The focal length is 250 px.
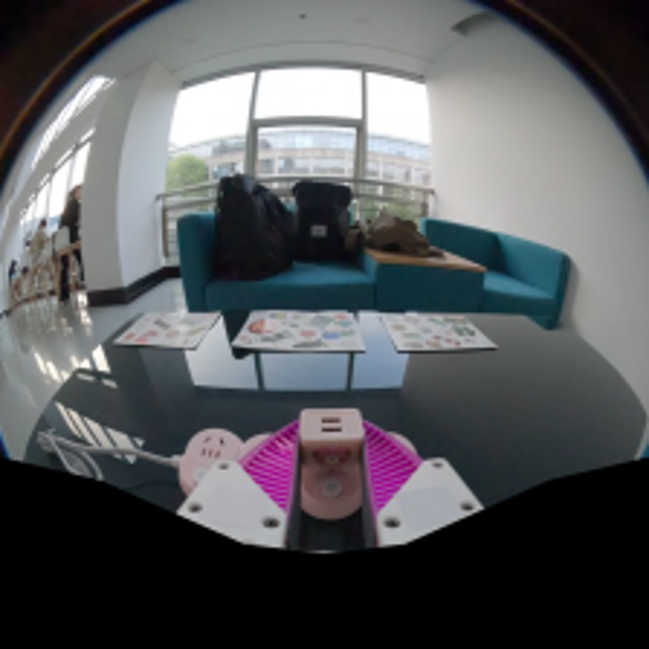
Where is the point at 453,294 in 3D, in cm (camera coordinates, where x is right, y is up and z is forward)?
(48.2, 11.1, 86.3)

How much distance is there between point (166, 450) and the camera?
194 millimetres

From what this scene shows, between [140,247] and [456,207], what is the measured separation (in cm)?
334.1

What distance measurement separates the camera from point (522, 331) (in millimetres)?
466

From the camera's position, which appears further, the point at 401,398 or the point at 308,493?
the point at 401,398

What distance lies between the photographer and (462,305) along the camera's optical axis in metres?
0.884

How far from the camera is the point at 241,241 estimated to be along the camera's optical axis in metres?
0.808

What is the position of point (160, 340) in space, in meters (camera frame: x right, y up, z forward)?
(-0.303, -0.031, 0.395)

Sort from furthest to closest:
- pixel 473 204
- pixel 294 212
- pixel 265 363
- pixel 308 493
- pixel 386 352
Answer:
pixel 473 204, pixel 294 212, pixel 386 352, pixel 265 363, pixel 308 493

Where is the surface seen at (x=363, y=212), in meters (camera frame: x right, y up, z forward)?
(0.444, 1.277, 2.712)

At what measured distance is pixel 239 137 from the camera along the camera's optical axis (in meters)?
2.279

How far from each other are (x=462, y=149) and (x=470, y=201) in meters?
0.580

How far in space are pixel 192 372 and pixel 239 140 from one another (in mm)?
3117

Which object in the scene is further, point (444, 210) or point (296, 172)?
point (296, 172)

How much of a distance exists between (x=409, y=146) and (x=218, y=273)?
9.368 feet

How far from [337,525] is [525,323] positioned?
658 millimetres

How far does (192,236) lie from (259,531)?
0.902m

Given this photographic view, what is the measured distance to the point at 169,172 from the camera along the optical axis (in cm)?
233.4

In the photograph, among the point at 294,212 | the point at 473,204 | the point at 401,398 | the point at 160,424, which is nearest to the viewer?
the point at 160,424

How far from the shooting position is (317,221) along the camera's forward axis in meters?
1.166

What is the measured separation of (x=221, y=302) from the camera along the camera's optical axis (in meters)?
0.841

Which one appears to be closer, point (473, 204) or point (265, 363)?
point (265, 363)

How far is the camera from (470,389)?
29.7 centimetres
